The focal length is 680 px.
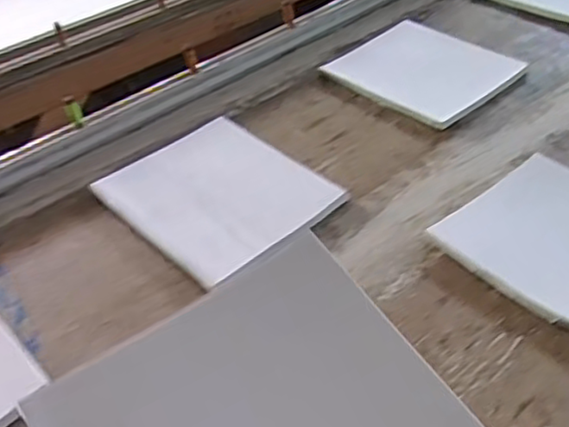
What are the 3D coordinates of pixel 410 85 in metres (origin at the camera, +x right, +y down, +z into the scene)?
(0.186, -0.188, 0.973)

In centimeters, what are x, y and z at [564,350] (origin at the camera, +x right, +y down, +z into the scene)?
(25.7, 12.7, 60.1)

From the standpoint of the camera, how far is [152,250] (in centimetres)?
78.8

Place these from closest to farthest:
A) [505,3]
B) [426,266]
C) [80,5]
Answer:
1. [426,266]
2. [505,3]
3. [80,5]

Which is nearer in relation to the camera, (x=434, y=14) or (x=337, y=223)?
(x=337, y=223)

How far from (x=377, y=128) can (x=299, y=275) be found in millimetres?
509

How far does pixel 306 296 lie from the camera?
1.430 ft

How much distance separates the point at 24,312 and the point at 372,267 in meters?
0.369

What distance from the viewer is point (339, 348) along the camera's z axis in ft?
1.363

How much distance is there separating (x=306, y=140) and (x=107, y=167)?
267 millimetres

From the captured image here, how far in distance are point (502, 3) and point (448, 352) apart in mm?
738

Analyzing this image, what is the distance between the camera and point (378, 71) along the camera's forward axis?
101.2 centimetres

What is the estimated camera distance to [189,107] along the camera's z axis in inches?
39.43

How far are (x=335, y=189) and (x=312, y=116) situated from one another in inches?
7.47

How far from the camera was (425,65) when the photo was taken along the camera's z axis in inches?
39.12

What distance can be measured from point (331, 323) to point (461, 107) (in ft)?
1.853

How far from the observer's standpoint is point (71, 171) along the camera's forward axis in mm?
933

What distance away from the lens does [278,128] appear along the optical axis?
37.21 inches

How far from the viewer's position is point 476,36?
1076mm

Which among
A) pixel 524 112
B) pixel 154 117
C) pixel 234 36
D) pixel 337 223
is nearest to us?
pixel 337 223

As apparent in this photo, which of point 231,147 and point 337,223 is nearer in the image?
point 337,223

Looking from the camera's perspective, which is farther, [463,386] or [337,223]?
[337,223]

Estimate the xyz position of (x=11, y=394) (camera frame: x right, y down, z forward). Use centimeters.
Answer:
(-25.1, 16.8, 67.3)
